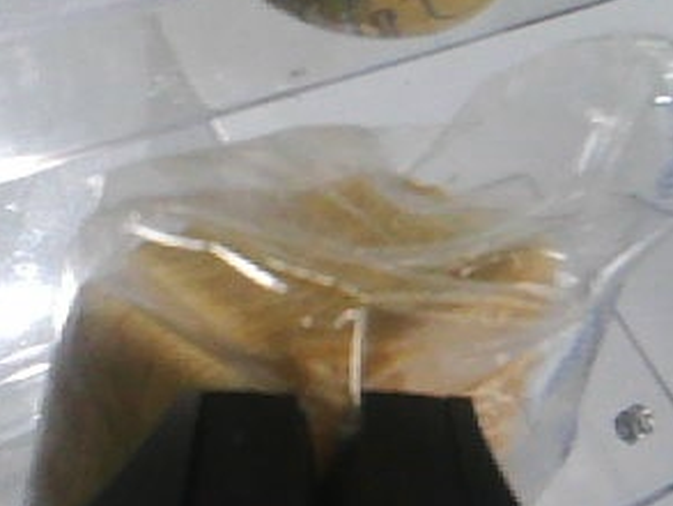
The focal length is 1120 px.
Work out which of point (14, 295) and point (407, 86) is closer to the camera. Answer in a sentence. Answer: Point (14, 295) is nearer.
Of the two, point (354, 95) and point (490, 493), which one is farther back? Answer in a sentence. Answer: That's point (354, 95).
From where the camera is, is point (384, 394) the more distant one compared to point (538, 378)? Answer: No.
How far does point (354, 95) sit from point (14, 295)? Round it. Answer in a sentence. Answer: It's about 6 inches.
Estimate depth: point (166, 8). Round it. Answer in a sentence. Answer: The depth is 6 inches.
